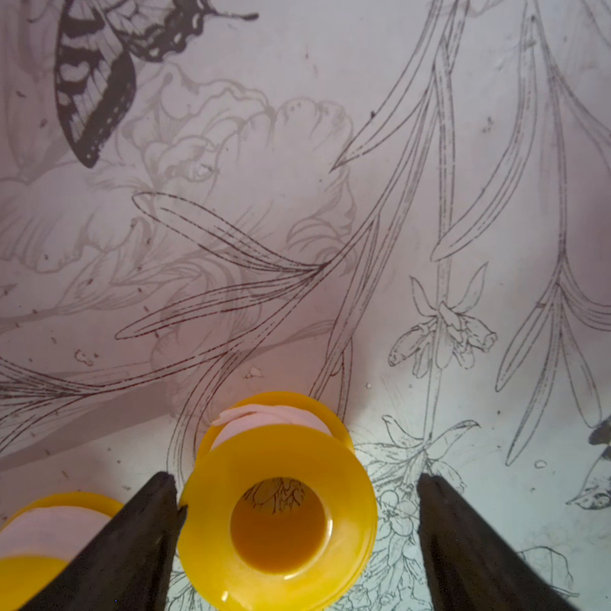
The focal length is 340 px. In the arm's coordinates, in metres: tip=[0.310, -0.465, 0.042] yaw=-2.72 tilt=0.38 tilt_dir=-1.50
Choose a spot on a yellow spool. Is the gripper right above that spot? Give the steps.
Yellow spool: at (261, 561)
Spot straight below the gripper: (303, 493)
Gap right in the picture ≈ -0.012 m
Gap up in the picture ≈ -0.018 m
Picture right, in the arm's axes = (cos(yaw), sin(yaw)) = (cos(-2.72), sin(-2.72)) = (-0.912, -0.409)
Picture up, in the arm's axes = (-sin(yaw), cos(yaw)) = (0.409, -0.912)
Move = gap right × picture right + gap up × picture up = -0.012 × (-0.912, -0.409) + (-0.018) × (0.409, -0.912) = (0.004, 0.021) m
New position = tip + move = (0.310, -0.465) + (0.004, 0.021) = (0.314, -0.444) m
Distance to move = √(0.004² + 0.021²) = 0.021 m
Lined up (within 0.02 m)? 0.021 ≥ 0.02, so no
